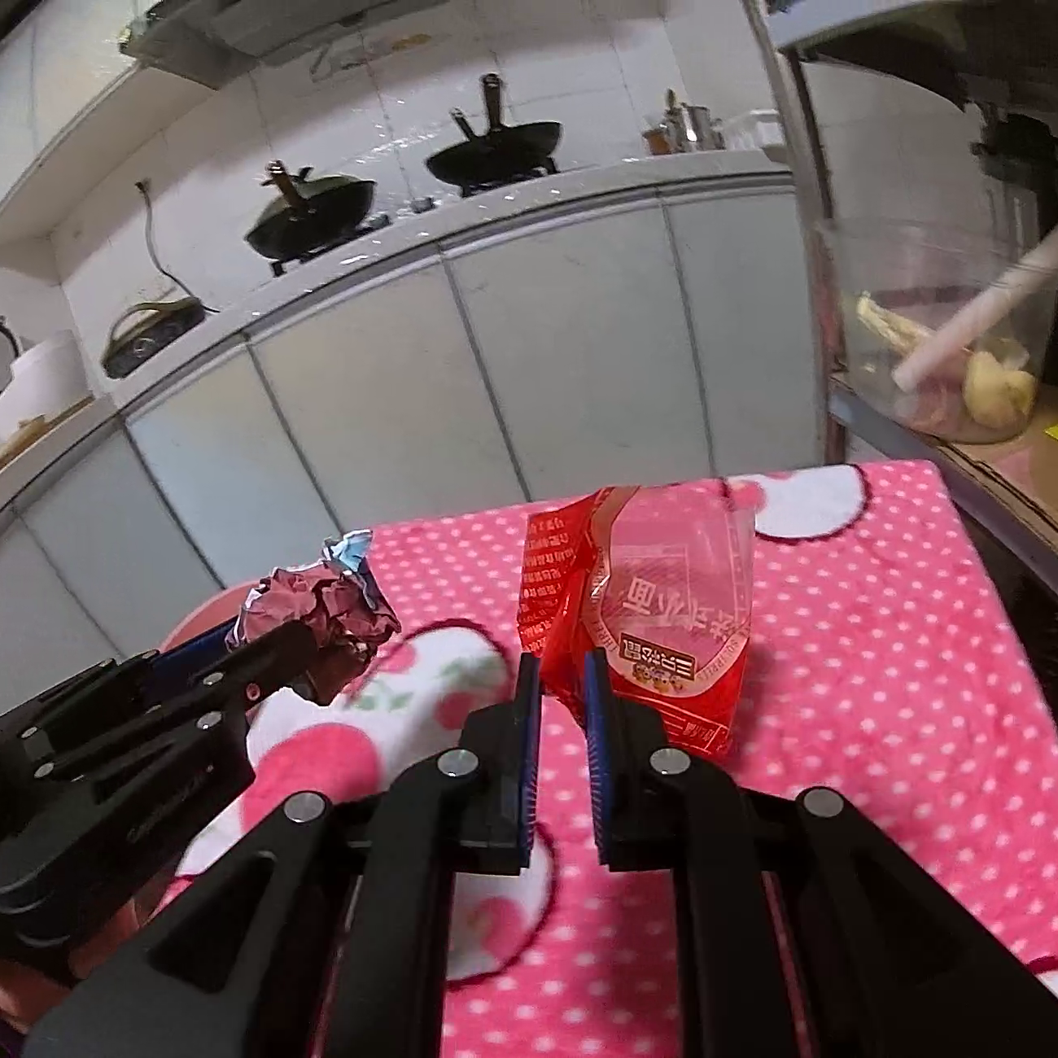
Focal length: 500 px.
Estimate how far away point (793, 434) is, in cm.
102.5
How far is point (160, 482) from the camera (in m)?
0.840
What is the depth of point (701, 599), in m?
0.140
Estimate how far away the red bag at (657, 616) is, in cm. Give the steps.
True span ≈ 6.9 cm
Opposite edges: (518, 612), (749, 620)
Apparent span = √((749 − 518)² + (620 − 612)²) = 231 px
Distance from the camera = focal length × true span / apparent span = 500 × 6.9 / 231 = 14.9 cm
